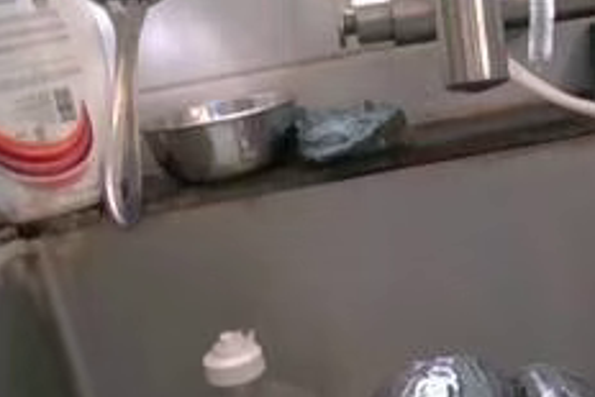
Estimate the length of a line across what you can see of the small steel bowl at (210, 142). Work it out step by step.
True span ≈ 7.3 cm
Endpoints: (156, 153), (291, 126)
Span in the image = √((291 - 156)² + (153 - 126)²) = 138 px
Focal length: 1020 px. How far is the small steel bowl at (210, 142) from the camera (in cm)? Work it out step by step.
Distance = focal length × true span / span in the image = 1020 × 7.3 / 138 = 54.0 cm
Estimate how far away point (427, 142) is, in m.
0.550
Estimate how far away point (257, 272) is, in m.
0.551
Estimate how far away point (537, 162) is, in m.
0.543
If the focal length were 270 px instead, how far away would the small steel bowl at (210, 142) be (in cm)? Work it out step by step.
Distance = focal length × true span / span in the image = 270 × 7.3 / 138 = 14.3 cm
